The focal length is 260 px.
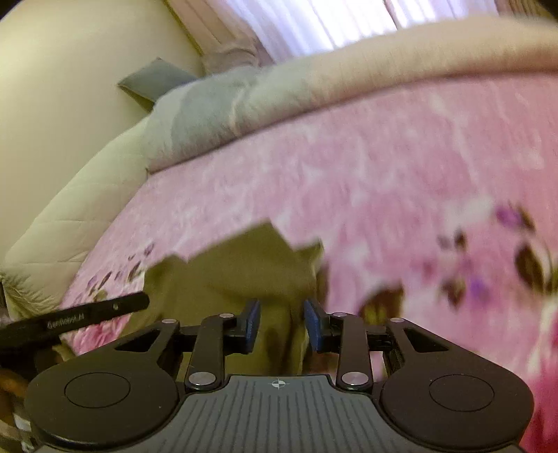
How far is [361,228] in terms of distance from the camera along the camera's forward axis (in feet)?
0.896

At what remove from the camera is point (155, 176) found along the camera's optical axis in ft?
3.449

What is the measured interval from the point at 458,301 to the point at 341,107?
0.543 metres

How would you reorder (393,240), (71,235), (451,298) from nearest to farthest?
(451,298)
(393,240)
(71,235)

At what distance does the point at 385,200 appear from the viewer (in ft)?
0.930

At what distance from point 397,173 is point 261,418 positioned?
1.073ft

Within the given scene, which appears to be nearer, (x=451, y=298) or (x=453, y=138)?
(x=451, y=298)

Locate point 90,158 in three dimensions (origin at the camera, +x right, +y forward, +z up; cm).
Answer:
(-88.2, 93.9, 39.3)

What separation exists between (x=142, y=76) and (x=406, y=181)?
140.6 centimetres

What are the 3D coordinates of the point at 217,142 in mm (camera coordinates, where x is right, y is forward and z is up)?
(-204, 794, 326)

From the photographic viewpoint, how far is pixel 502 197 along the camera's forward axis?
196 mm

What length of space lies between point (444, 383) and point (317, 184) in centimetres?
35.1

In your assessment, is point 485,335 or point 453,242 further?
point 453,242

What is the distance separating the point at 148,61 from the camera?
110.1 centimetres

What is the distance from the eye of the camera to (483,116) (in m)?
0.290

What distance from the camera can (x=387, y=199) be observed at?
0.929ft

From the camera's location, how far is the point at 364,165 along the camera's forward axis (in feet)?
1.158

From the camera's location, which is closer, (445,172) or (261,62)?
(445,172)

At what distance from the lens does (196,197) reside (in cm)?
58.9

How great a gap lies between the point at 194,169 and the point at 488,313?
2.652 feet

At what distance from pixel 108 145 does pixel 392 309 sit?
4.197ft

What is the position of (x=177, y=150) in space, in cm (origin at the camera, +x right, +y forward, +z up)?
(-38.0, 87.8, 34.2)

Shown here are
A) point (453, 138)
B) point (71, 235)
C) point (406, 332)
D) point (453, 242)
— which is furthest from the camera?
point (71, 235)
